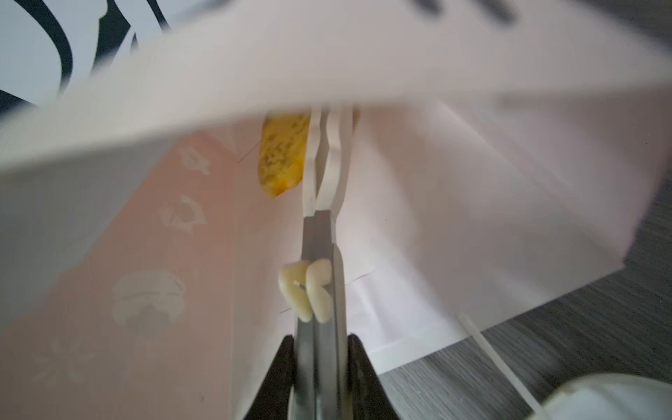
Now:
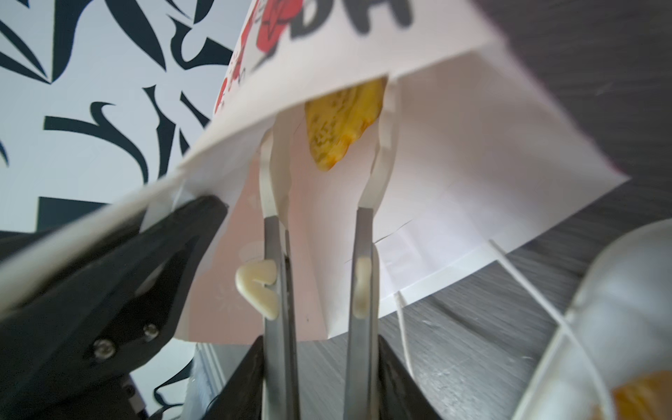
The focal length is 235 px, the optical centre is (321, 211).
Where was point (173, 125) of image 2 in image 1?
[127, 25]
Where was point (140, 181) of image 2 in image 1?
[57, 78]
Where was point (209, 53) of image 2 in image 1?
out of view
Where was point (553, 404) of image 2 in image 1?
out of view
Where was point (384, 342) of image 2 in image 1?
on the gripper
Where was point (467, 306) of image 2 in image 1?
[415, 379]
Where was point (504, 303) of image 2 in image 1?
[454, 391]
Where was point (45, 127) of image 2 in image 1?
out of view
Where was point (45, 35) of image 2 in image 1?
out of view
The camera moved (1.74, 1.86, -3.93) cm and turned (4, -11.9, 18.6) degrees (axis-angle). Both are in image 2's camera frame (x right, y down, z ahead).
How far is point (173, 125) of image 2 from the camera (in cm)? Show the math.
Match in image 1: (127, 25)
Lens distortion: small, but non-square pixels can throw off triangulation
Estimated depth ≈ 46.2 cm
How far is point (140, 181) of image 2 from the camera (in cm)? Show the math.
Match in image 1: (57, 78)
Lens distortion: small
Without the rotation = (57, 78) rotated by (-4, 11.9, -18.6) degrees = (132, 185)
Parallax in x = 132 − 140 = -8 px, too small to triangulate
Estimated depth ≈ 45.6 cm
